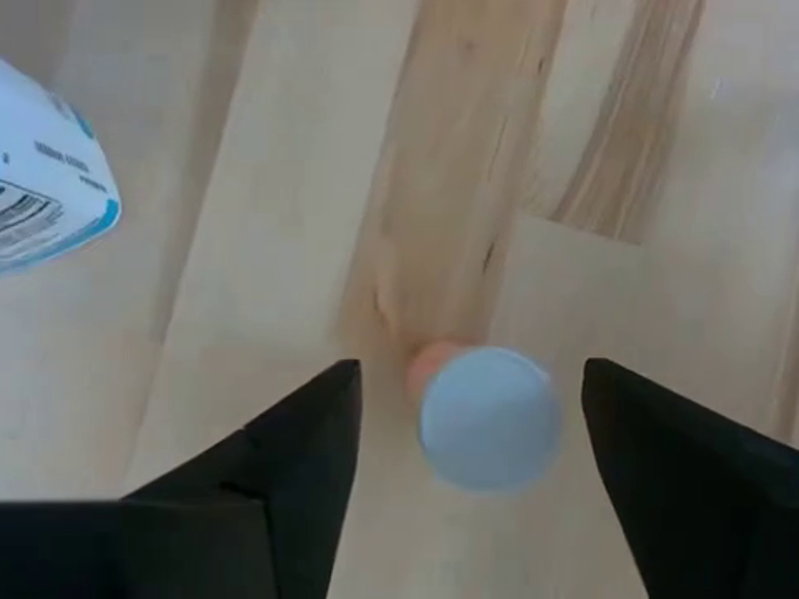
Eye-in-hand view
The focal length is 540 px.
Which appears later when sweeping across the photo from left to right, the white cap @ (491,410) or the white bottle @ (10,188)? the white cap
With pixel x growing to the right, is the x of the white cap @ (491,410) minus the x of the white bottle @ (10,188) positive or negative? positive
